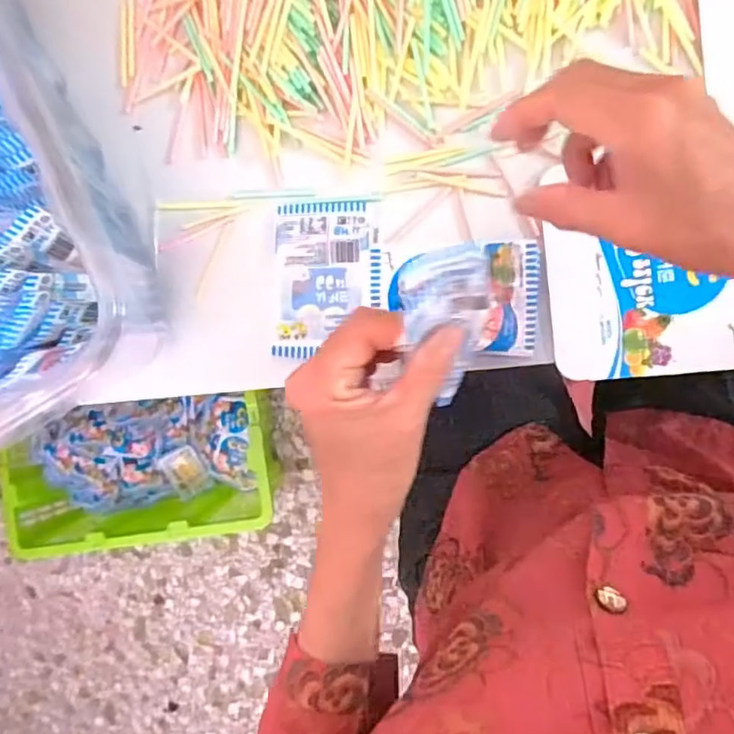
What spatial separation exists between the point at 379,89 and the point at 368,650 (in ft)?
1.142

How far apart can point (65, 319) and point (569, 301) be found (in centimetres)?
30.3

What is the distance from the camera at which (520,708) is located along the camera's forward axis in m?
0.245

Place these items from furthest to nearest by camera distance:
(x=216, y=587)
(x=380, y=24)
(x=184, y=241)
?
(x=216, y=587), (x=184, y=241), (x=380, y=24)

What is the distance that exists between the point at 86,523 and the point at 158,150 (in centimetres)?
93.8

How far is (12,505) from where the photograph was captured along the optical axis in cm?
103.4

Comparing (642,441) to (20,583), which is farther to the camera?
(20,583)

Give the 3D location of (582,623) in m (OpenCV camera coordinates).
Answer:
(0.102, 0.121, 0.284)

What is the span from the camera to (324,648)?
1.052 feet

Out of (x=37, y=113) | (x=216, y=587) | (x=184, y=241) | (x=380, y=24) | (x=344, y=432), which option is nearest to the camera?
(x=344, y=432)

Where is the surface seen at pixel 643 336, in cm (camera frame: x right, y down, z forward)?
(17.3, -1.9, 37.0)

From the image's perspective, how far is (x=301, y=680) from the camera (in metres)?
0.320

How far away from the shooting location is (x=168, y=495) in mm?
1083

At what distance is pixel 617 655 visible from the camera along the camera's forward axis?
0.856 feet

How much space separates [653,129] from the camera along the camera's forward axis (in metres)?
0.229

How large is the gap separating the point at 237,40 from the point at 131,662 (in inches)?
45.01

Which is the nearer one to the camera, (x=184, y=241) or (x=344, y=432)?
(x=344, y=432)

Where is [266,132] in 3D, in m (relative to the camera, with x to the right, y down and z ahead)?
(-0.070, -0.163, 0.413)

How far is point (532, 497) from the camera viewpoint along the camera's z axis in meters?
0.446

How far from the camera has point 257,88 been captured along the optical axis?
40.7 centimetres

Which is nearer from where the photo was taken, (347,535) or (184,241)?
(347,535)

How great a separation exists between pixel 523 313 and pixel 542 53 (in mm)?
172
